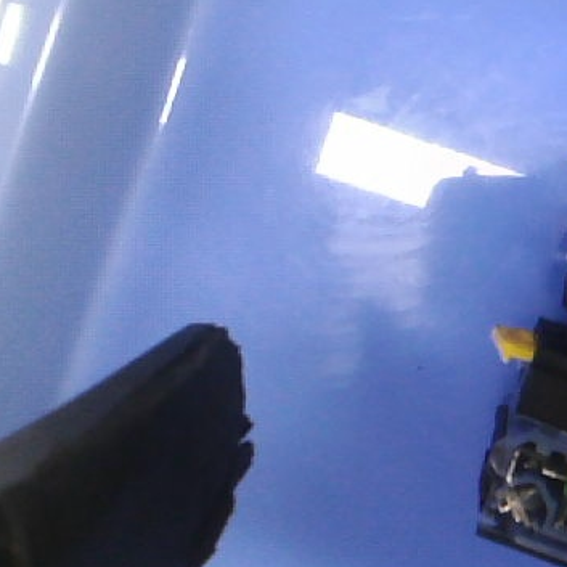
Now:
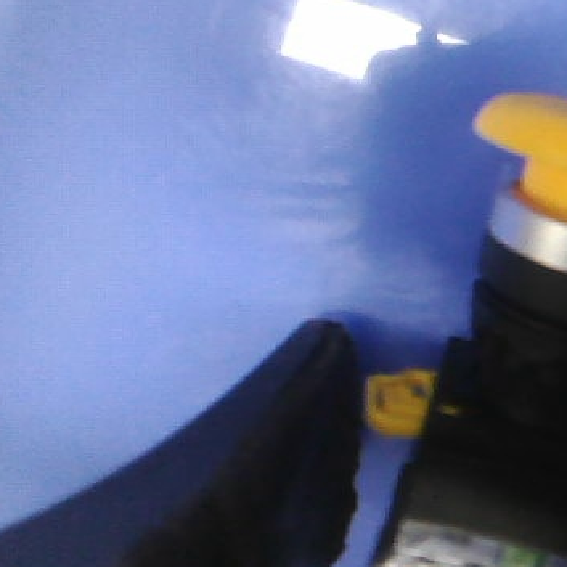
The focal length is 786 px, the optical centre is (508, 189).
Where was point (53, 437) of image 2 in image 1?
hidden
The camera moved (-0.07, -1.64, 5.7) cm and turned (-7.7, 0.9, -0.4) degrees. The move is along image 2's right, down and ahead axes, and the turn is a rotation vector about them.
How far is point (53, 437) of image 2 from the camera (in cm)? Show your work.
Same point in image 1: hidden, so can't triangulate
Estimated depth ≈ 12.2 cm
